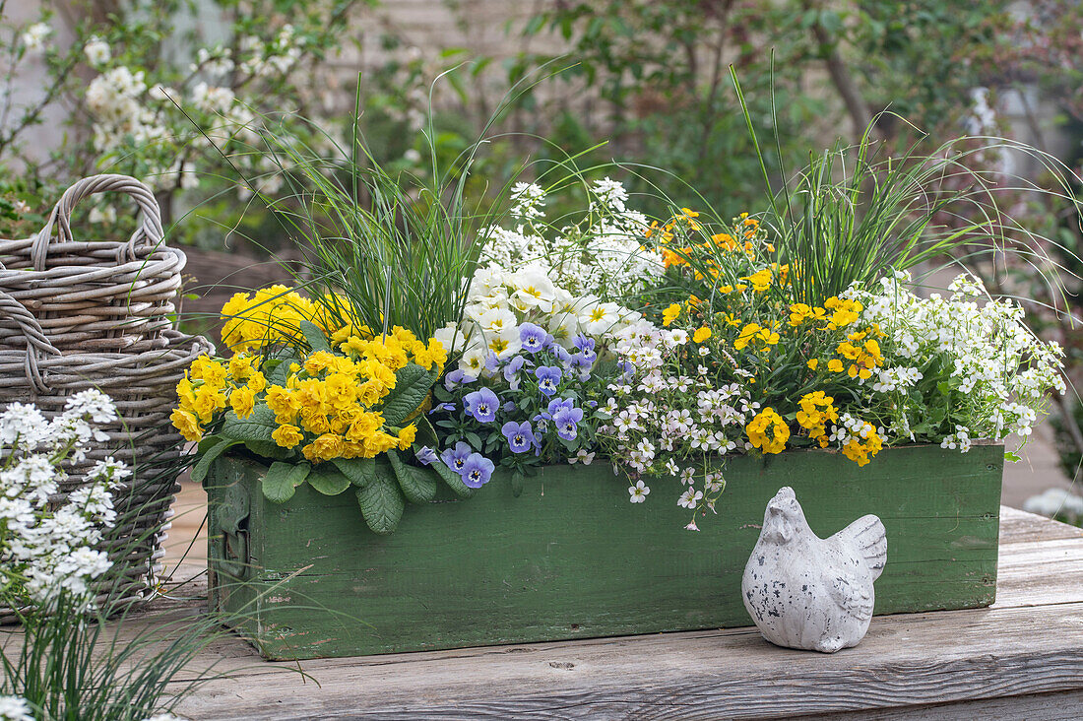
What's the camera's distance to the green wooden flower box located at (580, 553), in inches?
45.5 inches
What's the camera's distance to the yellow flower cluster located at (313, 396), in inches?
41.8 inches
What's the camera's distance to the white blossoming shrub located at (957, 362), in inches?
45.9 inches
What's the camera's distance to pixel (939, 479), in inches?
48.3 inches
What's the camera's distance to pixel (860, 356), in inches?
45.0 inches
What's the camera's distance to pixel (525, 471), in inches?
44.9 inches
